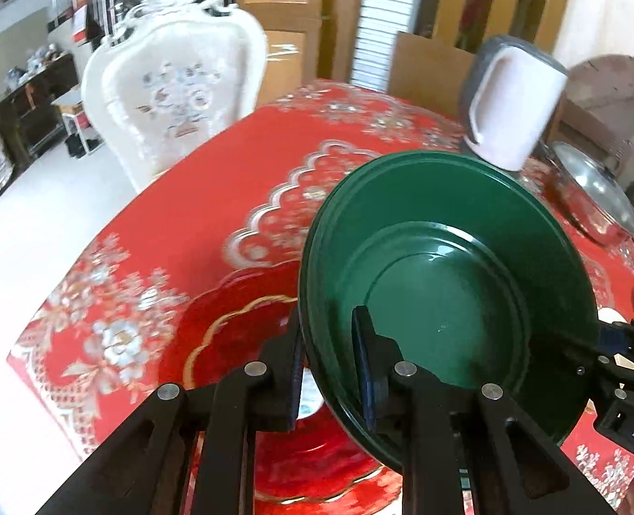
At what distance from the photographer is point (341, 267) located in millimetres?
154

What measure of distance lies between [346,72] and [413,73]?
26.0 centimetres

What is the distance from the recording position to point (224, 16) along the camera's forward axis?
492 millimetres

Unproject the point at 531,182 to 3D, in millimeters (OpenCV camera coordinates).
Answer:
(421, -144, 436)

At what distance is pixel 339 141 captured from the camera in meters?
0.43

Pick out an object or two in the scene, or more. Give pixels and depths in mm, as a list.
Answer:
- white ornate chair (178, 96): 574 mm
- dark green deep plate (448, 278): 174 mm

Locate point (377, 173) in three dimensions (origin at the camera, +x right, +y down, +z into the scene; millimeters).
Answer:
(30, -42, 137)

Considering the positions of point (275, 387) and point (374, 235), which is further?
point (374, 235)

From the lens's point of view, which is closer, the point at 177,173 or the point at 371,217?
the point at 371,217

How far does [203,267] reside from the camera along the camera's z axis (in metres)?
0.28

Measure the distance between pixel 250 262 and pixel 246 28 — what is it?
0.64m

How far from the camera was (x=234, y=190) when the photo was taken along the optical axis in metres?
0.35

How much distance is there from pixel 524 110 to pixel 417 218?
0.36 meters

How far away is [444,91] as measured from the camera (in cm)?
81.4

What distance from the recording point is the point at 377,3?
2.270 feet

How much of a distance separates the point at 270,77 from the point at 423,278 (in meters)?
1.13

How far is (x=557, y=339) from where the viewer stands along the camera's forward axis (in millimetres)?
126

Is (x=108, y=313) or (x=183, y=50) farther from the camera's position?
(x=183, y=50)
